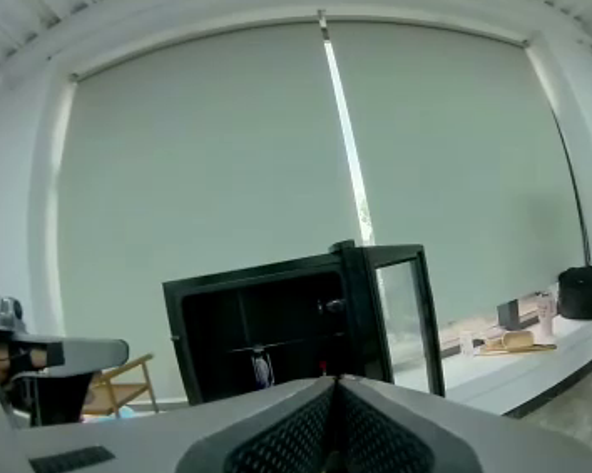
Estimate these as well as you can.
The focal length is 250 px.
Measure the spot at pixel x=535, y=249 to the spot at pixel x=270, y=171, straight line. Answer in metres.
Answer: 1.63 meters
Depth of the spot at pixel x=270, y=171 from the viewer in metres?
Answer: 1.22 meters
Quick one: depth of the spot at pixel x=276, y=91 in metres?
Answer: 1.27 meters
Give the depth of the spot at pixel x=535, y=249 relative to the camera. Answer in metres.
Answer: 1.13 meters
How far does the spot at pixel x=276, y=91 sit from the spot at pixel x=179, y=102 in metres?
Answer: 0.54 meters
Need depth of the spot at pixel x=519, y=279 from the camera. Answer in metres.
Answer: 1.11 meters
distance from camera to the spot at pixel x=387, y=208 in metres?
Answer: 1.18 meters
